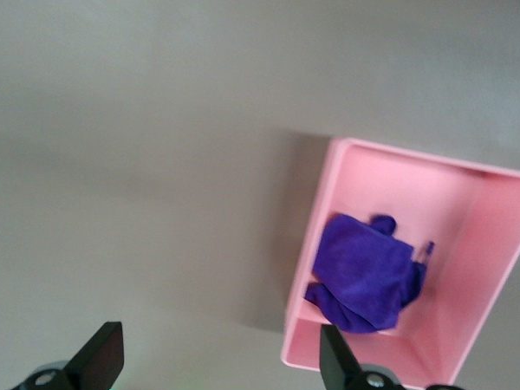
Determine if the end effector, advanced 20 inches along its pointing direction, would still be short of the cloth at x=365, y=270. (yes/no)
No.
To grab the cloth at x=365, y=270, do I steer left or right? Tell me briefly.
Hmm, right.
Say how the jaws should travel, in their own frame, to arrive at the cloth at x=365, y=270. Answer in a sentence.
The gripper should go 7.5 inches right, 2.8 inches down and 13.1 inches forward.
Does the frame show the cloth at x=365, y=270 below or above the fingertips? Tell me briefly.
The cloth at x=365, y=270 appears above the fingertips in the frame.
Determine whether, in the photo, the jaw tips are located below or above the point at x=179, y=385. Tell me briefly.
In the photo, the jaw tips are above the point at x=179, y=385.
